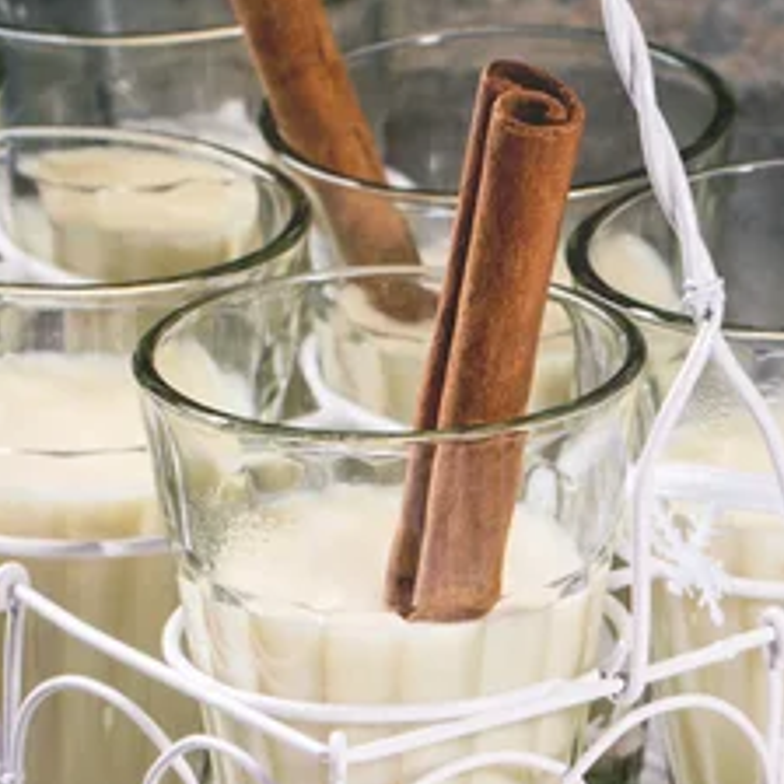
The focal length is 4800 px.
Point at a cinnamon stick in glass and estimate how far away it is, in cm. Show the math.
Position in the image: (484, 348)
Endpoints: (435, 621), (533, 68)
Apparent size = √((533 − 435)² + (621 − 68)²) = 562 px
True size ≈ 7.5 cm
Distance = focal length × true size / apparent size = 4800 × 7.5 / 562 = 64.1 cm
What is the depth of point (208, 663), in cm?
67.0
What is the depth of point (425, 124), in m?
0.791
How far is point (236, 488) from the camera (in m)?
0.652
